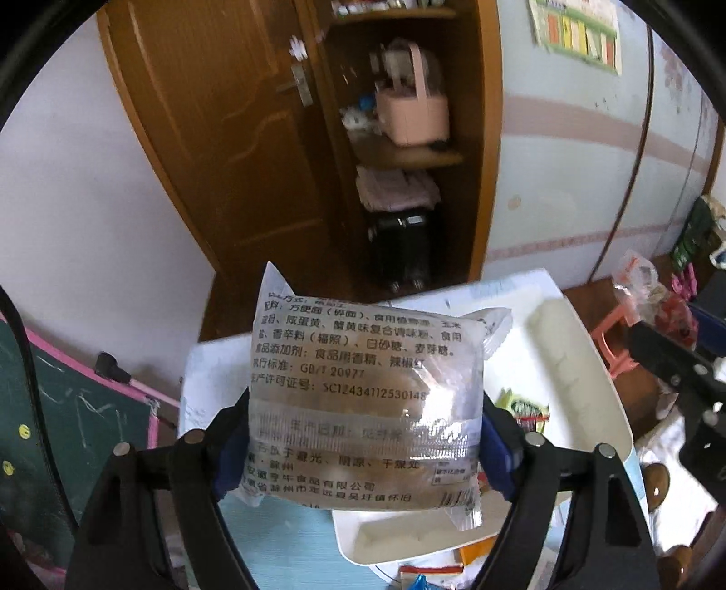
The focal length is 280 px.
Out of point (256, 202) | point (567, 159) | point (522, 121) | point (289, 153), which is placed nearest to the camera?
point (522, 121)

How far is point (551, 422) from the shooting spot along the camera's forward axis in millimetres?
278

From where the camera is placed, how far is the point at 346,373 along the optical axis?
9.3cm

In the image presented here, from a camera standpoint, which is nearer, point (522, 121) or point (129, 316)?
point (522, 121)

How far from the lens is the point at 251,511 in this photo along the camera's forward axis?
0.889 feet

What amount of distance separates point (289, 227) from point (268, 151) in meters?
0.45

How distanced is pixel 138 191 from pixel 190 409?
1.10 metres

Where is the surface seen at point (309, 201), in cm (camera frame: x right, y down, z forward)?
(-26.0, -53.8, 133.3)

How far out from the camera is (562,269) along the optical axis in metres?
1.02

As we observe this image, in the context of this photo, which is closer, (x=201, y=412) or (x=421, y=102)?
(x=201, y=412)

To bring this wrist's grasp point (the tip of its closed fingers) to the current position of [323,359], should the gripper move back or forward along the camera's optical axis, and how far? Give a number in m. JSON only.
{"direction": "back", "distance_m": 0.036}

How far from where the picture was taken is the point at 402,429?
0.09 metres

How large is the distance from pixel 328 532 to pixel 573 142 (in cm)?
106.5

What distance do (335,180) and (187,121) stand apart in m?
0.79

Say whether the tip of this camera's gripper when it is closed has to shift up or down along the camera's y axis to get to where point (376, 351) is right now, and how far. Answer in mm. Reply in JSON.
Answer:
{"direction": "up", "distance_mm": 19}

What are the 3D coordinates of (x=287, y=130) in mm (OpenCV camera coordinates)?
(-322, -780, 1017)

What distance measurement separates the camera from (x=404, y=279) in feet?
4.01

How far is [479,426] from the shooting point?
0.09 metres

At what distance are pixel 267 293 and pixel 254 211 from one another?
140.7 centimetres

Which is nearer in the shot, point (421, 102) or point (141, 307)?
point (421, 102)

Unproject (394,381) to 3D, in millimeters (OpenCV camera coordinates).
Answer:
(12, 25, 93)

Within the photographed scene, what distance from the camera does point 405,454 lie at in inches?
3.35

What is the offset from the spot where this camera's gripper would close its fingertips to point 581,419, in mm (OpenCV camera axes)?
(284, 108, 122)

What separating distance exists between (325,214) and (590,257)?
1.37 meters

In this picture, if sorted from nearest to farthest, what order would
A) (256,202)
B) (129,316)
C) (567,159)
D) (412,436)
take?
1. (412,436)
2. (567,159)
3. (129,316)
4. (256,202)

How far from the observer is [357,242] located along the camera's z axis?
1470 millimetres

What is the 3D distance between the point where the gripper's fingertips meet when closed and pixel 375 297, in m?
1.17
